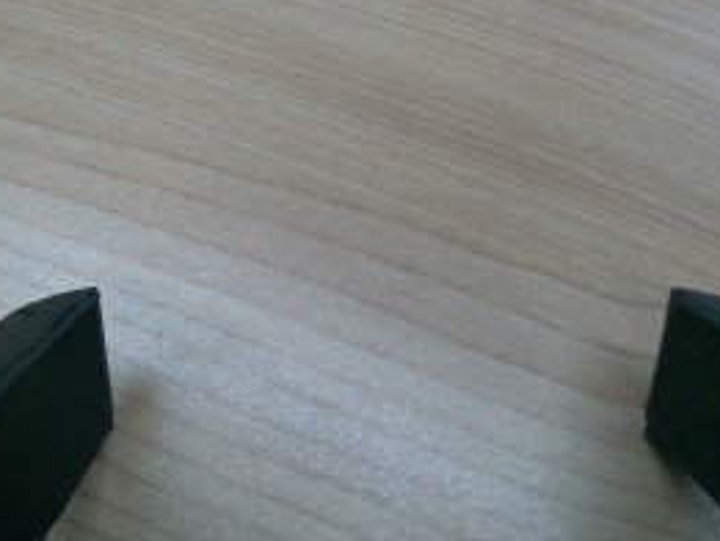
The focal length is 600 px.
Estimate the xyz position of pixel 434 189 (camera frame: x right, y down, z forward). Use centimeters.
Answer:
(1.5, -1.6, 12.1)

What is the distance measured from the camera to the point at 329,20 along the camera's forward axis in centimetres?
14.2

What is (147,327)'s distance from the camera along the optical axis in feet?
0.344

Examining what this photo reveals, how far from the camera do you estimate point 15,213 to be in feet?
0.374

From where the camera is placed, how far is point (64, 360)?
7.0 cm

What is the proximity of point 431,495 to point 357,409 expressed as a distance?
1.8cm

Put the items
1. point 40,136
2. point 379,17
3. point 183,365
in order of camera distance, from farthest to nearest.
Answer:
point 379,17, point 40,136, point 183,365

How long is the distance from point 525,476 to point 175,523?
0.056 metres

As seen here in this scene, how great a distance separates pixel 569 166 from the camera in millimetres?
125

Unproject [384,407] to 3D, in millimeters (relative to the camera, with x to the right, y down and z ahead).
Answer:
(4, 23, 101)

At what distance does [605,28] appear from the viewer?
0.145 metres

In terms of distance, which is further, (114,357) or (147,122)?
(147,122)

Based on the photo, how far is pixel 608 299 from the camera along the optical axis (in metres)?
0.111

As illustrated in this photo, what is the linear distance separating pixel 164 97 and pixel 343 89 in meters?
0.039

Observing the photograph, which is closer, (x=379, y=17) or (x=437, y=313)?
(x=437, y=313)

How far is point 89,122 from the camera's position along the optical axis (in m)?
0.125

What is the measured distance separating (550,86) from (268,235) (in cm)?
7.2

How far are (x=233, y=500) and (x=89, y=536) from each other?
0.022 meters

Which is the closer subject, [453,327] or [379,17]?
[453,327]

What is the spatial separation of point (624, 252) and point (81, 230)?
104 mm

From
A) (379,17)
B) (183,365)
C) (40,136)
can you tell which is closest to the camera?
(183,365)

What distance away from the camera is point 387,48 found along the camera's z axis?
139 mm

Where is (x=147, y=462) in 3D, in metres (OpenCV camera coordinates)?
(-0.034, 0.031, 0.094)
